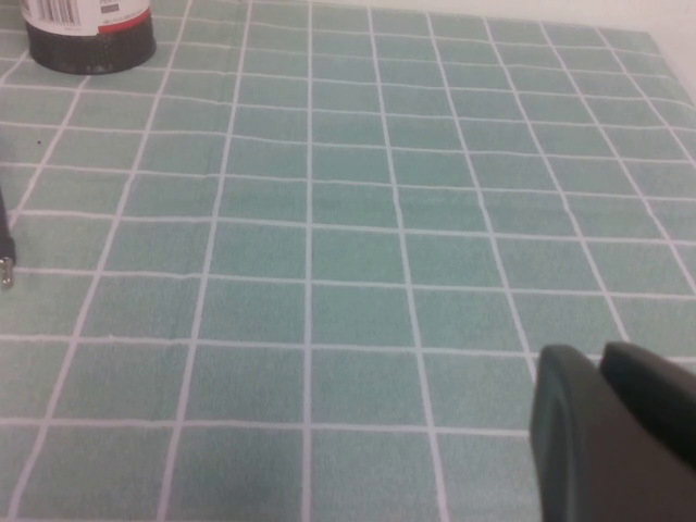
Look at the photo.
The depth gap between point x=451, y=418 and the farther point x=671, y=161 is 0.159 m.
The estimated depth of the bare teal grid mat @ x=327, y=273 from the camera is 0.322 m.
Seen from the camera, point x=440, y=351 lies at a depth of 0.291 m.
Taking depth into account, point x=144, y=440 and the bare teal grid mat @ x=327, y=273 are 0.118 m apart.
The actual distance between point x=671, y=161 and point x=440, y=351 is close to 0.239 m.
The distance from the camera to point x=144, y=440 is 0.247 m.
The distance from the camera to point x=460, y=216 is 0.364 m.
